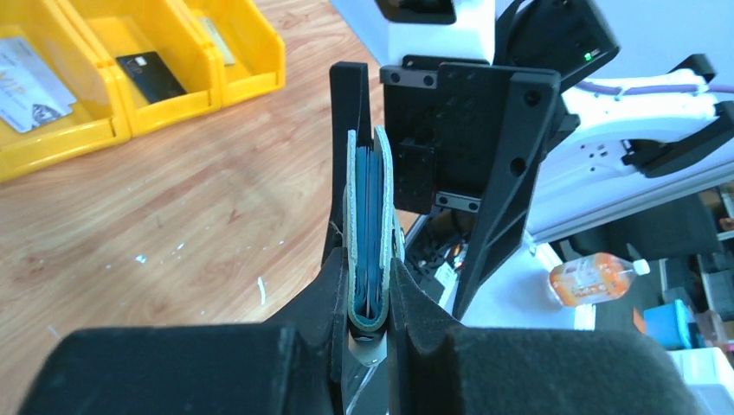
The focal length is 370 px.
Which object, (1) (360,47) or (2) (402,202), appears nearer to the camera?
(2) (402,202)

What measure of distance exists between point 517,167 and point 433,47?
0.264 feet

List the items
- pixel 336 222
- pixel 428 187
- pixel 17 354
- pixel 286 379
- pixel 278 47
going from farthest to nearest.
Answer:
pixel 278 47 → pixel 17 354 → pixel 428 187 → pixel 336 222 → pixel 286 379

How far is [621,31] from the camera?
2.123 ft

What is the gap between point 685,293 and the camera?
401.2cm

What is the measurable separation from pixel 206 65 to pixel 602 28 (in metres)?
0.415

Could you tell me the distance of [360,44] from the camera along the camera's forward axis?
2.635ft

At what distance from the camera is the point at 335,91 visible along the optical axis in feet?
0.696

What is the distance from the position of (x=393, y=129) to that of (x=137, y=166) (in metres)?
0.336

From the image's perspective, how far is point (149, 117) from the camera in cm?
40.9

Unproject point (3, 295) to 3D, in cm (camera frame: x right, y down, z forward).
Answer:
(-31.5, 7.1, 31.5)

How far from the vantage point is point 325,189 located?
58.4 centimetres

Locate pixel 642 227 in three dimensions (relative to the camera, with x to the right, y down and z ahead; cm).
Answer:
(163.6, 10.0, 224.8)

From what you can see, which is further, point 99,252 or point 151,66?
point 151,66

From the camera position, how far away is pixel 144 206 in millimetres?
410

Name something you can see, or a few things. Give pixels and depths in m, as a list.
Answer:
- pale card [26, 73]: 0.382 m

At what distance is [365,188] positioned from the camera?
136 mm

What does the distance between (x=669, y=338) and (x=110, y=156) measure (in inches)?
165.29
